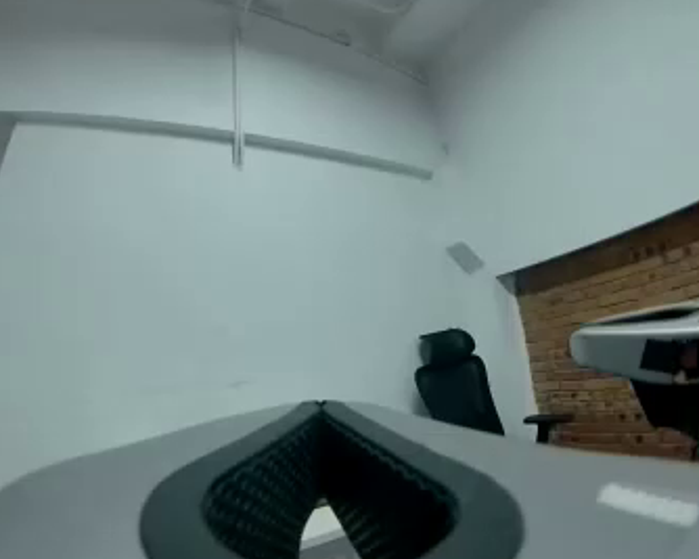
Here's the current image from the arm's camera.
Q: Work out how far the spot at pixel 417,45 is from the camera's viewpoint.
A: 6.7 feet
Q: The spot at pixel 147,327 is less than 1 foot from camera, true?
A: No
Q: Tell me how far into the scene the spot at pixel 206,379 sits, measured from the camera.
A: 3.5 feet
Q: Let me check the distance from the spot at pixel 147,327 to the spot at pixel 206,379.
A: 0.9 feet
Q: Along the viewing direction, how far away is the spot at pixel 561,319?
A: 5.3 feet
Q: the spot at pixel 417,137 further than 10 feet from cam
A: No
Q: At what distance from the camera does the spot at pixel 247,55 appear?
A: 4.7 feet
